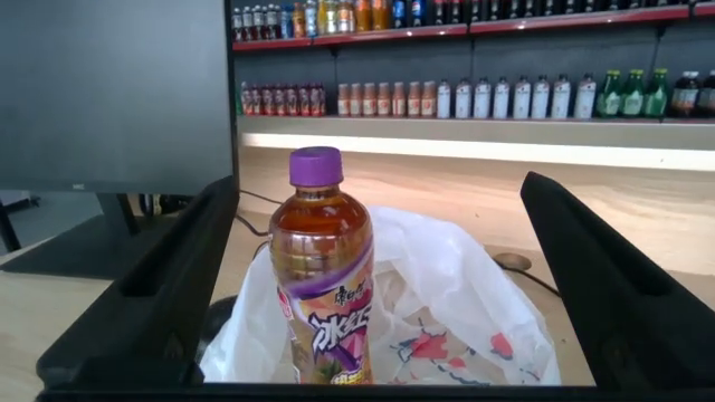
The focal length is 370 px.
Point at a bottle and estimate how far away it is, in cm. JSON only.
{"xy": [321, 228], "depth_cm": 20.8}
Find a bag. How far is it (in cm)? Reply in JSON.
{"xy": [458, 333], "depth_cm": 36.7}
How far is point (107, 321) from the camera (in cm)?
6.8
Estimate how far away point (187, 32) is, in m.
0.479
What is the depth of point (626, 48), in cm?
166.4
